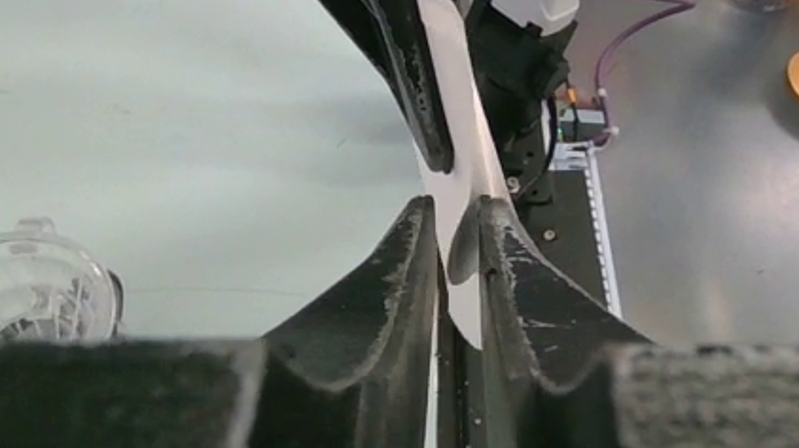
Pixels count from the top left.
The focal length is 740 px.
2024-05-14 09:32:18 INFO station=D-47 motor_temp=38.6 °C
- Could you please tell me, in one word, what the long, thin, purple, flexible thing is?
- Cable
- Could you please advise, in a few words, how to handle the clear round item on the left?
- Grip gently to avoid cracking it.
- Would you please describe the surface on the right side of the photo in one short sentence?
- It is a smooth, grey, metallic-looking surface.
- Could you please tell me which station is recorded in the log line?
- The station recorded is D-47.
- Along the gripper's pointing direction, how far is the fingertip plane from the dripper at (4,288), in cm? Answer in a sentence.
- Depth-wise, along the approach, the dripper at (4,288) lies in front of the fingers by 10 centimetres.
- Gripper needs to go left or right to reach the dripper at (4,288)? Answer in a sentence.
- For alignment with the dripper at (4,288), the direction of travel is left.
